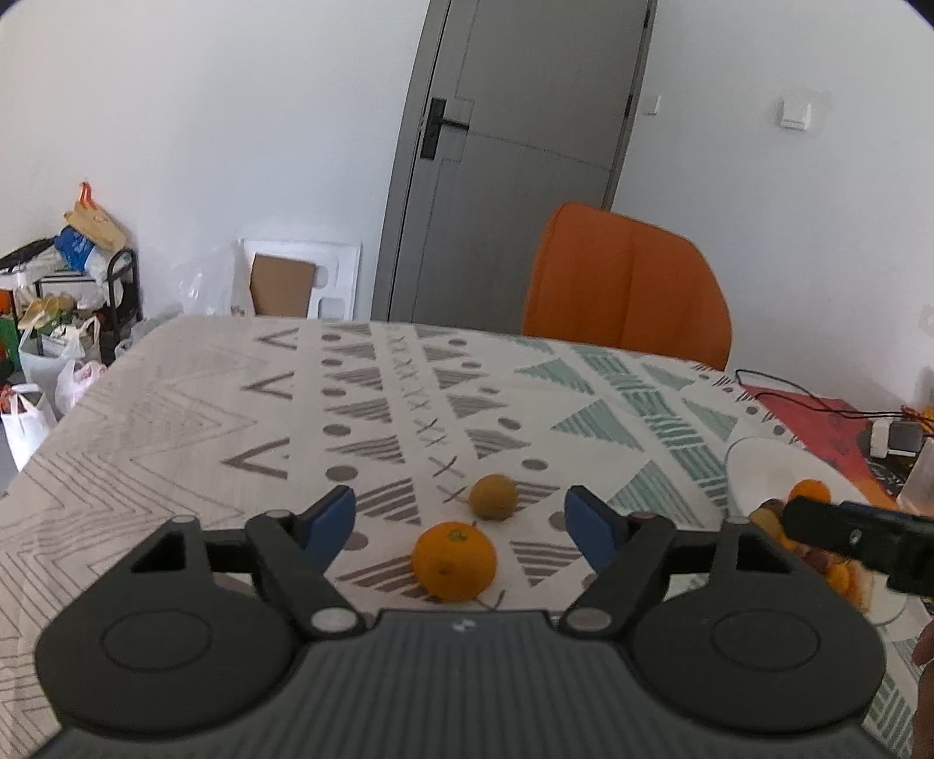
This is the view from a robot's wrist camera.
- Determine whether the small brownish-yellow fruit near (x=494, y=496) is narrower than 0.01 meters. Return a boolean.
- False
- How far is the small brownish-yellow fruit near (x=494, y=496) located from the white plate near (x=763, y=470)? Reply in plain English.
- The distance is about 0.245 meters.
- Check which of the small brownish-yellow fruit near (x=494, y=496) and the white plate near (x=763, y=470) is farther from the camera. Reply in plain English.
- The farther one is the white plate.
